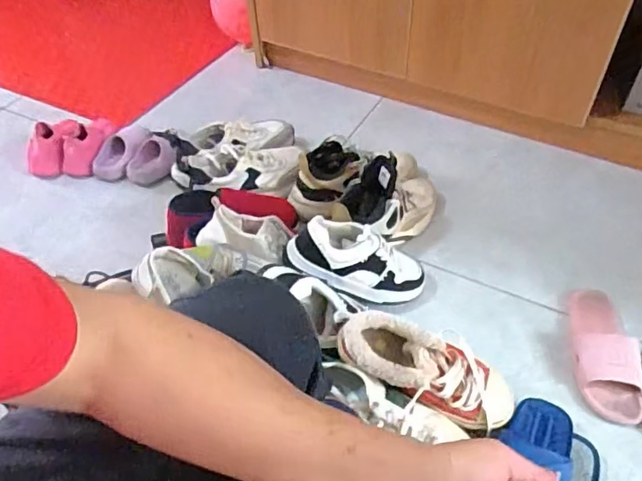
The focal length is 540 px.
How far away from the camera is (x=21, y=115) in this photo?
1411 millimetres

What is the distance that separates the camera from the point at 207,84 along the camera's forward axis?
1.554 metres

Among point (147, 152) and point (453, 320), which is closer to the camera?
point (453, 320)

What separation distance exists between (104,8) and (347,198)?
1402 mm

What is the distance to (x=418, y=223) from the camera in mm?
1011

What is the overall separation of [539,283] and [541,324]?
90 millimetres

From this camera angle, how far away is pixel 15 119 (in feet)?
4.632

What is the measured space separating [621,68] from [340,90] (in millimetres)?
672

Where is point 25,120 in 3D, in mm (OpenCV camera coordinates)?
(-726, -295, 1386)

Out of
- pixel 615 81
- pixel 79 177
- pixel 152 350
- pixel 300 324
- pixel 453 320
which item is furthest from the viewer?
pixel 79 177

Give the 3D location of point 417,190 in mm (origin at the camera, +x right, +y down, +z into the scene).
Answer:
(190, -98, 1049)

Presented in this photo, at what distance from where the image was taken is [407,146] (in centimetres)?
131.9

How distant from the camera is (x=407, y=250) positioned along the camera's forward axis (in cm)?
97.6

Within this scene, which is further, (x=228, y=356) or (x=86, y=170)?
(x=86, y=170)

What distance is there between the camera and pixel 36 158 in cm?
119.5

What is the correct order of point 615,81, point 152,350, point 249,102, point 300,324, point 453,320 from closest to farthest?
point 152,350, point 300,324, point 453,320, point 615,81, point 249,102

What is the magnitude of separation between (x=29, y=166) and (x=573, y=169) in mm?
1177

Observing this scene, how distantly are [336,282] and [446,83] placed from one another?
2.143 feet

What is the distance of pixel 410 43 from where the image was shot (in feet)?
4.099

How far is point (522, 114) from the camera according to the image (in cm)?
119.9

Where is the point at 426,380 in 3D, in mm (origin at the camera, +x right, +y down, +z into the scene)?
(123, 163, 610)

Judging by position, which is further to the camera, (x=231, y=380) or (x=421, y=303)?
(x=421, y=303)

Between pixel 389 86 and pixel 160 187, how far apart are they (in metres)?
0.607
